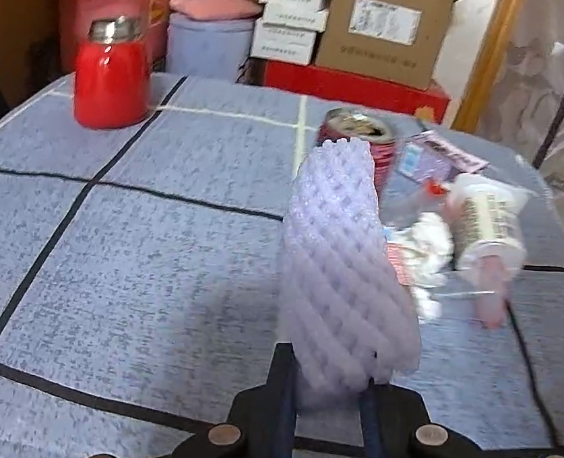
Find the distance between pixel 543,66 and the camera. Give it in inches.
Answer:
42.1in
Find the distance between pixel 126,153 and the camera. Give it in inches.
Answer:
13.2in
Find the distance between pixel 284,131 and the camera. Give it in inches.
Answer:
16.3in
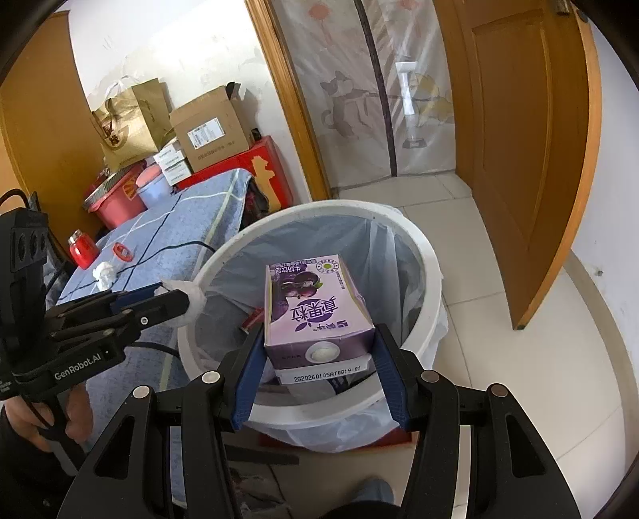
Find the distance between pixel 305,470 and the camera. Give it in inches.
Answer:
18.4in
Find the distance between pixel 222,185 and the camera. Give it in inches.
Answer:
18.2in
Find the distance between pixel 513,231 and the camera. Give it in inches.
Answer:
22.9in
